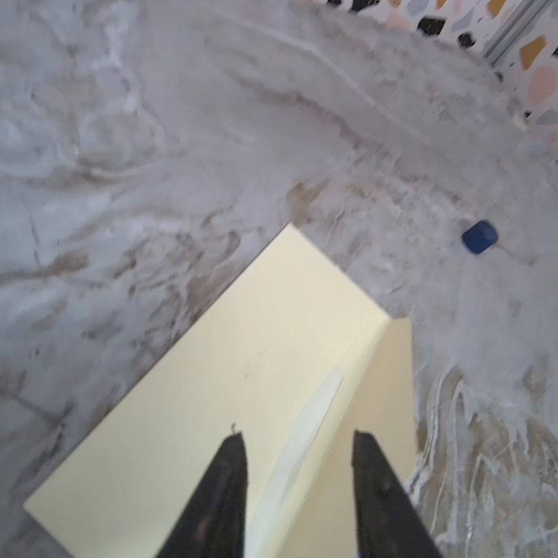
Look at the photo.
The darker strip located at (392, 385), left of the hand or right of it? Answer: right
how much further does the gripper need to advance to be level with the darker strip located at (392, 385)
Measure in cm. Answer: 13.9
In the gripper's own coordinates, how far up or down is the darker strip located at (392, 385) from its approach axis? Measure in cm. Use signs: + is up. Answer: -11.9
